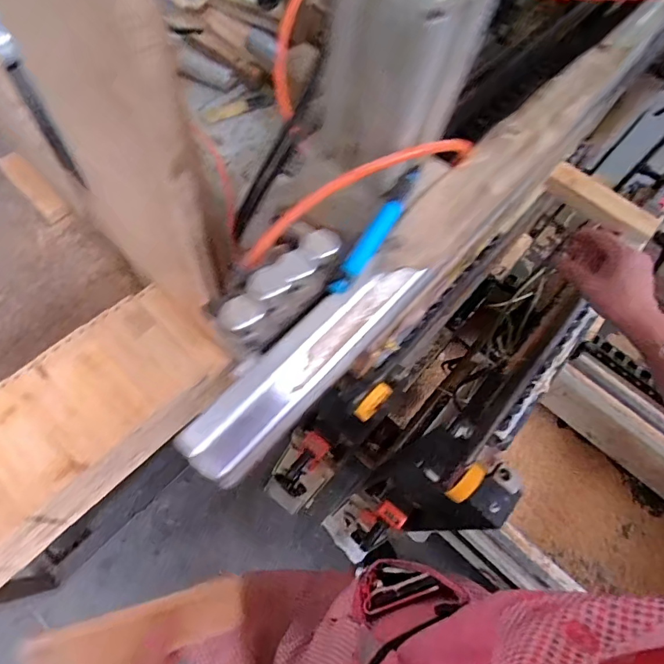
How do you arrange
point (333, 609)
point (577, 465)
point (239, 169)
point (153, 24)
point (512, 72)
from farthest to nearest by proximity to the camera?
point (577, 465)
point (239, 169)
point (512, 72)
point (333, 609)
point (153, 24)

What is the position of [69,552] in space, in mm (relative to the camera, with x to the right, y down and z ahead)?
(-664, 554, 1114)

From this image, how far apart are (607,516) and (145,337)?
4.850 feet

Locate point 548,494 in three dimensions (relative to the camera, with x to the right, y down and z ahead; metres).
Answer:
(0.671, 0.504, 1.415)

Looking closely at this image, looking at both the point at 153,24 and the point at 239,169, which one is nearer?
the point at 153,24

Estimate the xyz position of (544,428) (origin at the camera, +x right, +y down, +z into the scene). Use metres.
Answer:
(0.695, 0.313, 1.485)

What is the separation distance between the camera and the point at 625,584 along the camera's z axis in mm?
1325

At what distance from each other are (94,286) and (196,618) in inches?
25.23

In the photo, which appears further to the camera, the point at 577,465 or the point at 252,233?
the point at 577,465

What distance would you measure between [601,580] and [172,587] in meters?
1.255

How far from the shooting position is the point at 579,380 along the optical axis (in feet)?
4.243

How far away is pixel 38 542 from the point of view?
62.7cm

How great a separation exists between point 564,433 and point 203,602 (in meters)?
1.402

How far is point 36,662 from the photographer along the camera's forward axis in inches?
12.24

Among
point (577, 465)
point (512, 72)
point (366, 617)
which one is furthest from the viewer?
point (577, 465)

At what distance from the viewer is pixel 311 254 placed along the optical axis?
0.260 meters

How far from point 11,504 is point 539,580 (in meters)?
1.069

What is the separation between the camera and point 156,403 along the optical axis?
2.107 ft

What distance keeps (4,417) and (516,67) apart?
87.0 centimetres

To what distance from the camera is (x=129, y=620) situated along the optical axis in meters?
0.363

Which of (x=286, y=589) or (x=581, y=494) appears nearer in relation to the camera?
(x=286, y=589)

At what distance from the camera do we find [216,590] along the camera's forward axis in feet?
1.402

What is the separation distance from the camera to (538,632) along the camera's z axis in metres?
0.225
